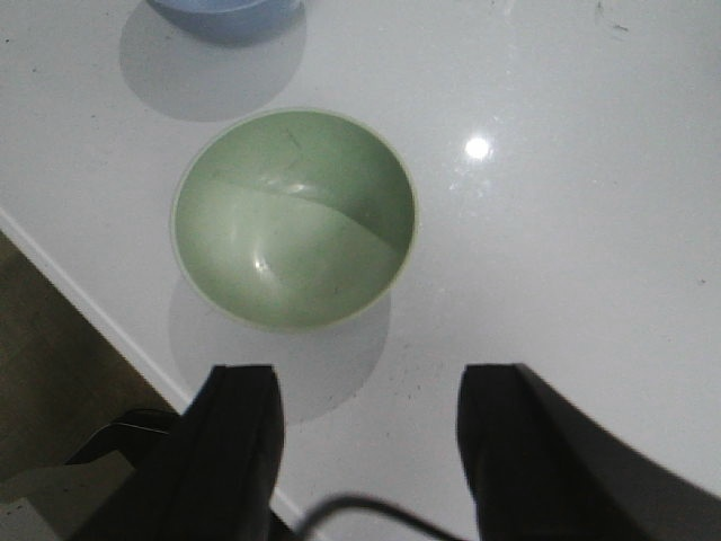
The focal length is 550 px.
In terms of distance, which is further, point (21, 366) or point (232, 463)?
point (21, 366)

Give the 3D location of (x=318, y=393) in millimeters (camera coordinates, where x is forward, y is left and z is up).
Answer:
(330, 23, -81)

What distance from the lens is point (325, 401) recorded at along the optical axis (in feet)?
1.08

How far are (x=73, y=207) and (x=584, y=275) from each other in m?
0.34

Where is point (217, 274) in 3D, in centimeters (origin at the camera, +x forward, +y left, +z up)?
(32.2, 8.0, -1.0)

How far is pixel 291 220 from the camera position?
1.154 ft

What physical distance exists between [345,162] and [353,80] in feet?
0.31

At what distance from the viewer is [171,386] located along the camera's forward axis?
335 millimetres

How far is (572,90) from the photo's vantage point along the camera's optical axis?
0.40 metres

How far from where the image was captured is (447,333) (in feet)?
1.12

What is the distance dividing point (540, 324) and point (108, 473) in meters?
0.74

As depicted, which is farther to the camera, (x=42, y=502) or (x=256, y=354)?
(x=42, y=502)

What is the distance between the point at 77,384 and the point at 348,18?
3.280ft

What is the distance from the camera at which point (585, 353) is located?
0.34m

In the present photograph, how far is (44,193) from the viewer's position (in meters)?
0.38

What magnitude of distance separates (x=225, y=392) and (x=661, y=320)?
0.32 metres

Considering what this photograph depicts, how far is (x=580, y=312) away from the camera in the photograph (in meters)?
0.34

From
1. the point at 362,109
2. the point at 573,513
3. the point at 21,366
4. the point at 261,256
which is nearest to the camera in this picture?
the point at 573,513

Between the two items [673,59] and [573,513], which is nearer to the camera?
[573,513]

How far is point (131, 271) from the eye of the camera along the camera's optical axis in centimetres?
35.8

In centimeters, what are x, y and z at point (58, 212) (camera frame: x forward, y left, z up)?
(37.3, 19.9, 3.0)

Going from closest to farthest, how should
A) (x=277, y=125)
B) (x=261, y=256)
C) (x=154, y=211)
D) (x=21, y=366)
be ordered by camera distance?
(x=277, y=125)
(x=261, y=256)
(x=154, y=211)
(x=21, y=366)

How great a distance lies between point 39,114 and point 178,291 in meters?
0.17
